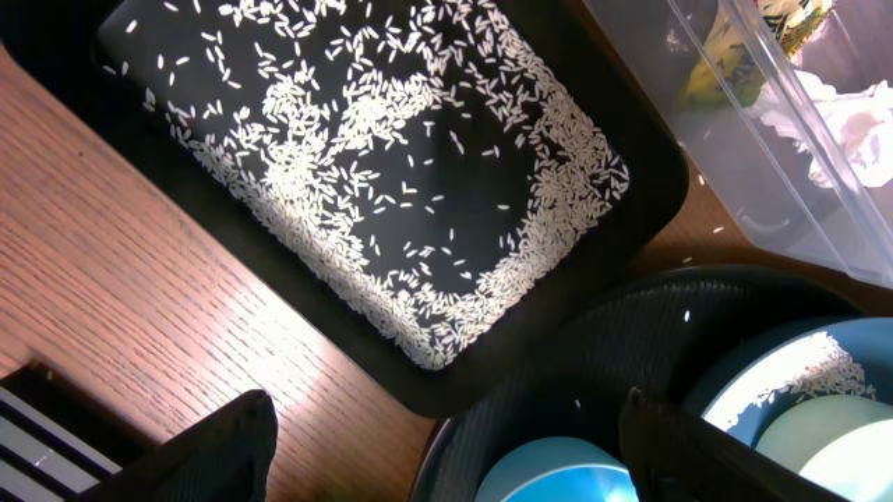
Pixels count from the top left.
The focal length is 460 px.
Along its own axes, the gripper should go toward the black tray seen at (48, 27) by 17.6 cm to the left and 7.4 cm up.
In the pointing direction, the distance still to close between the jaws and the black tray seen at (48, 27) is 14.9 cm.
